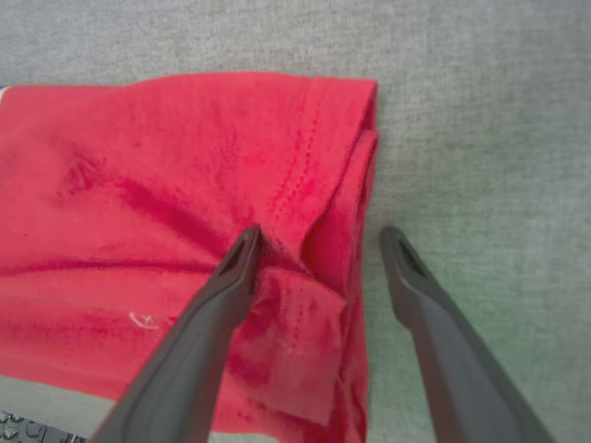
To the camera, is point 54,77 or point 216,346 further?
point 54,77

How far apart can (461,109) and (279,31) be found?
0.203 feet

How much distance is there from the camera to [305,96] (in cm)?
8.7

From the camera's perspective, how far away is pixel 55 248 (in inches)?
5.05

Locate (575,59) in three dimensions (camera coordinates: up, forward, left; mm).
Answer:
(45, 75, -78)

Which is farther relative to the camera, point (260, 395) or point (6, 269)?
point (6, 269)

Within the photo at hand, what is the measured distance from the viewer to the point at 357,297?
0.325 ft

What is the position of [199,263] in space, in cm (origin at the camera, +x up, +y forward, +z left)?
(-1.5, 11.2, 3.4)

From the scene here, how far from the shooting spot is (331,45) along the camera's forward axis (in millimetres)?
92

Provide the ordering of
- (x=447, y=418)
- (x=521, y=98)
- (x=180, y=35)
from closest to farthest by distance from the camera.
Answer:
(x=447, y=418) → (x=521, y=98) → (x=180, y=35)

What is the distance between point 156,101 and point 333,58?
0.06 meters

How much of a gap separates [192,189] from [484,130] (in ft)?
0.31

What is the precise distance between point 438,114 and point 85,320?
6.24 inches

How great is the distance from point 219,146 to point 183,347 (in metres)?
0.06

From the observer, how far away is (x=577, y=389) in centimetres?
8.8

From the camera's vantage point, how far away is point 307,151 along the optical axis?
0.09 metres

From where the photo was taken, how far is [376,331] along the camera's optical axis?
0.341 feet

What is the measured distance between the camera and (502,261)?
0.09 meters

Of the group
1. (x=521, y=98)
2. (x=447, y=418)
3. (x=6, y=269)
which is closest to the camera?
(x=447, y=418)

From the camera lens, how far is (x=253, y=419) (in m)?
0.11

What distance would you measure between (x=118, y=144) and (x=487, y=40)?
12.2cm

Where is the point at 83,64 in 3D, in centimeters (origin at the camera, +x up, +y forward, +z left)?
(6.1, 11.9, 8.2)
